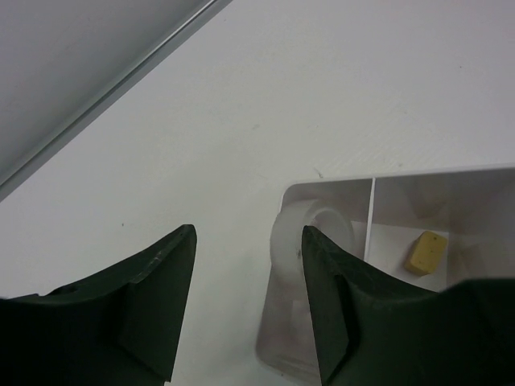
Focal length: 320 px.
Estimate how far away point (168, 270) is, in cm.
10.9
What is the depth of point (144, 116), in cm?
30.9
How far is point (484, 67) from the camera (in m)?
0.224
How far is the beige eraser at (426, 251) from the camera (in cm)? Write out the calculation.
True size ≈ 2.7 cm
Endpoints: (416, 274), (435, 233)
Apparent size = √((435 - 416)² + (274 - 233)²) = 45 px
Depth = focal length × true size / apparent size = 320 × 2.7 / 45 = 19.2 cm
